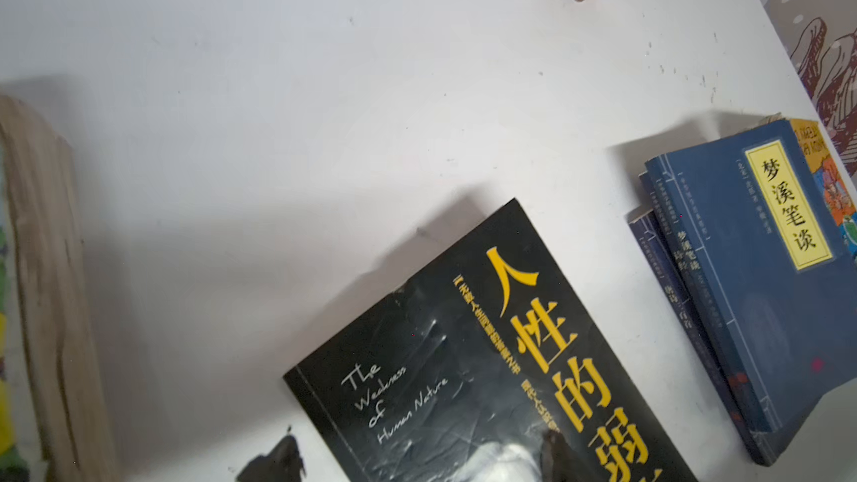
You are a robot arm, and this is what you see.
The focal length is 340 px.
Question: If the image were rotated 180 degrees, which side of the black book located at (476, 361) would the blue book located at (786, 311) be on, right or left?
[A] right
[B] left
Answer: [B] left

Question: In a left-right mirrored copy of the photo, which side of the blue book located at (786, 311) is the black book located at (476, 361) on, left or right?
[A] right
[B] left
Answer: [A] right

